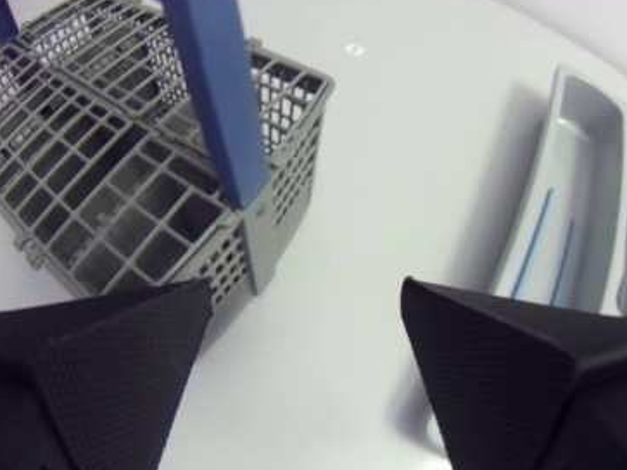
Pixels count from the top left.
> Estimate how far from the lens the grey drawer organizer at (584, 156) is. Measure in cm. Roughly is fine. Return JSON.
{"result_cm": 33}
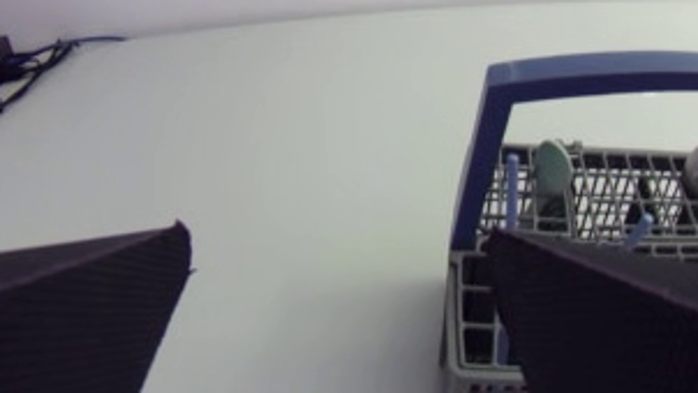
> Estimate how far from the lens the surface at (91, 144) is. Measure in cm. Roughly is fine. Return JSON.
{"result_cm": 53}
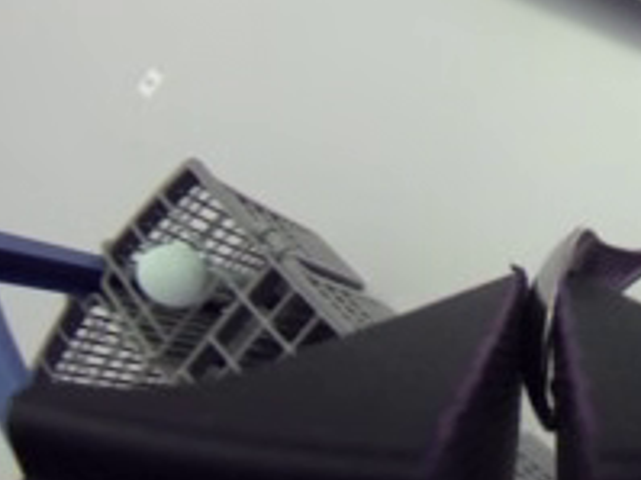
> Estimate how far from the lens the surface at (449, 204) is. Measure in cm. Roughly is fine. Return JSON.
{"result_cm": 38}
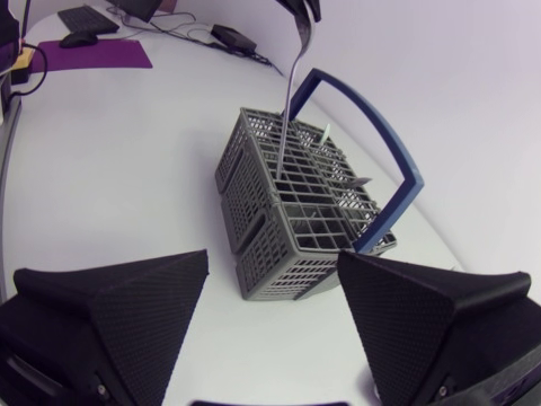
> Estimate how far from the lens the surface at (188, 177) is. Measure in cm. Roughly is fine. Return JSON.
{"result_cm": 36}
